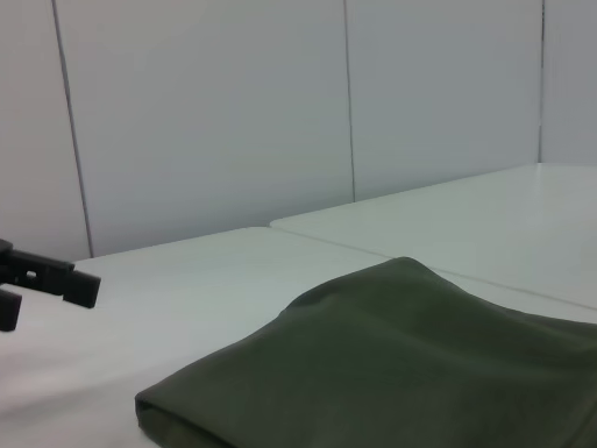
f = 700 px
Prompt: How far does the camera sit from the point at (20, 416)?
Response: ~44.2 cm

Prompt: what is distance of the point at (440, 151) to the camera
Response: ~114.0 cm

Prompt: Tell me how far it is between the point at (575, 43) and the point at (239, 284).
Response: ~78.1 cm

